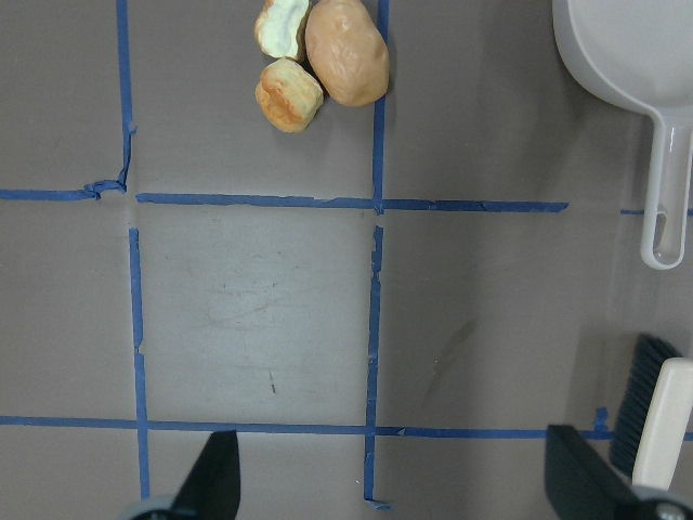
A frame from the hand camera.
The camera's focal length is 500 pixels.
Operator: If the arm must stay on the far side of the golden-brown bread roll seen at [344, 46] from the dustpan handle seen at [669, 163], which side of the golden-brown bread roll seen at [344, 46] should it be on, left or right?
Robot: left
Operator: If the dustpan handle seen at [669, 163] swapped spots with whatever lies at the centre of the frame, would the dustpan handle seen at [669, 163] head right or left?
Robot: left
